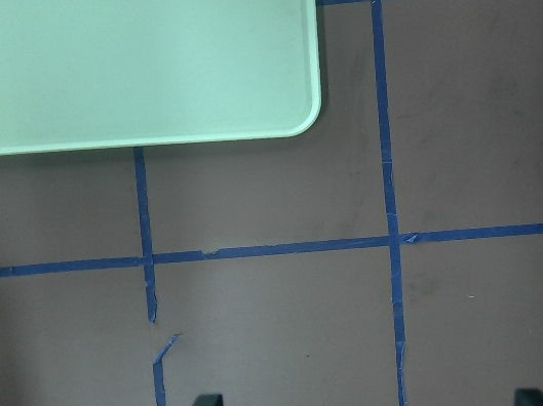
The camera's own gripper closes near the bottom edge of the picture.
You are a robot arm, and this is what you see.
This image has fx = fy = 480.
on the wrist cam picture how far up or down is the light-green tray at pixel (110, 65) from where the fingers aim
0.187 m up in the wrist view.
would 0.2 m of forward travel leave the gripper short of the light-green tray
yes
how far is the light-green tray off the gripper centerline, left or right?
Probably 0.229 m to the left.
